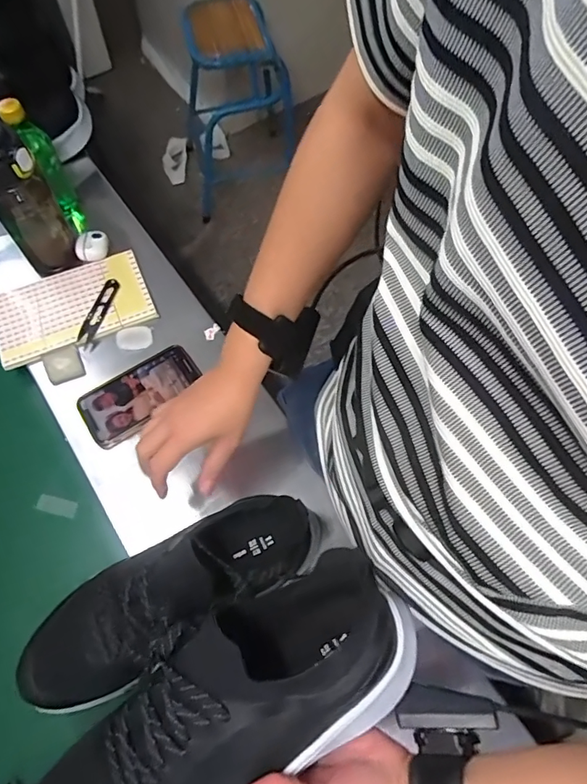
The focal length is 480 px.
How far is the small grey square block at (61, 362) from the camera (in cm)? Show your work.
Edge pixels: (45, 371), (81, 358)
True size parallel to the image plane ≈ 5.0 cm
Apparent size = √((81 − 45)² + (371 − 358)²) = 38 px
Depth = focal length × true size ÷ apparent size = 480 × 5.0 ÷ 38 = 63.2 cm
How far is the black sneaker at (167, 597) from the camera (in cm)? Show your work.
Edge pixels: (19, 695), (304, 505)
True size parallel to the image plane ≈ 31.2 cm
Apparent size = √((304 − 19)² + (695 − 505)²) = 343 px
Depth = focal length × true size ÷ apparent size = 480 × 31.2 ÷ 343 = 43.7 cm
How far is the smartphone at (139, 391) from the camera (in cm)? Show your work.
Edge pixels: (87, 427), (196, 365)
True size parallel to the image plane ≈ 15.7 cm
Apparent size = √((196 − 87)² + (427 − 365)²) = 125 px
Depth = focal length × true size ÷ apparent size = 480 × 15.7 ÷ 125 = 60.3 cm
